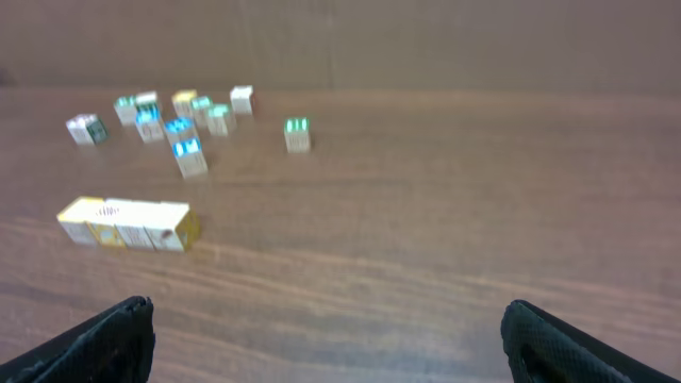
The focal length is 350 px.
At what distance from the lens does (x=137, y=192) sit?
389 millimetres

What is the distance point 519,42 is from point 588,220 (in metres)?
0.304

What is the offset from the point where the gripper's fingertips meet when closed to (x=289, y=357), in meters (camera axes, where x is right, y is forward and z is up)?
(-0.031, 0.130, -0.075)

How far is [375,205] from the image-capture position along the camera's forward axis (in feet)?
1.114

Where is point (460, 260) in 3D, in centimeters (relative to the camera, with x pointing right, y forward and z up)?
(9.9, 27.8, -5.6)

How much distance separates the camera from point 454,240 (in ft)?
0.966

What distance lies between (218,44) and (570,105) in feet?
1.848

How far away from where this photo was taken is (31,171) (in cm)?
44.6

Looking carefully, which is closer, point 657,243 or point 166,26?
point 657,243

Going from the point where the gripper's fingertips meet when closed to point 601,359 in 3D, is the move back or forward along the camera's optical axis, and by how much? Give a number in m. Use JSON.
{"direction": "back", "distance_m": 0.032}

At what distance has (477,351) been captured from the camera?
8.60 inches

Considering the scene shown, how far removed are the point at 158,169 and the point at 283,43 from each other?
29.1cm

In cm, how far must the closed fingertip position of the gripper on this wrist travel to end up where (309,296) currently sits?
17.4

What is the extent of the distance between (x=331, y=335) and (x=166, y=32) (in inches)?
24.19

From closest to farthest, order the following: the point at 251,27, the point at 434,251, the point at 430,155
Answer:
1. the point at 434,251
2. the point at 430,155
3. the point at 251,27

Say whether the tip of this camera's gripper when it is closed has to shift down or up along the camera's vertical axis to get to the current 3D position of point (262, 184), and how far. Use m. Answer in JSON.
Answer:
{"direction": "up", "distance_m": 0.041}

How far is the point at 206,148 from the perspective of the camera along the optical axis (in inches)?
18.02

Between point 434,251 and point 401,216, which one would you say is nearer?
point 434,251

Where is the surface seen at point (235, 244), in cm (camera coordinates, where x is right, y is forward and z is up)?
(-9.2, 31.2, -4.9)

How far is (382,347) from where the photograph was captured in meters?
0.226

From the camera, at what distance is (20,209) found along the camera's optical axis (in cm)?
38.0

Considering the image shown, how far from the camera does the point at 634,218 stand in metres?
0.299

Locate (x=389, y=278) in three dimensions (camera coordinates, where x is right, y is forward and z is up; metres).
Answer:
(0.041, 0.269, -0.069)

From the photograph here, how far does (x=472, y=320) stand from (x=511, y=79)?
1.381 feet

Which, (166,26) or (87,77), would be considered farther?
(87,77)

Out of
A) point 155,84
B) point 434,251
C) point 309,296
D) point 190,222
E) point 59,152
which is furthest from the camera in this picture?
point 155,84

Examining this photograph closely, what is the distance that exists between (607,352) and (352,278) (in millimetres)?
213
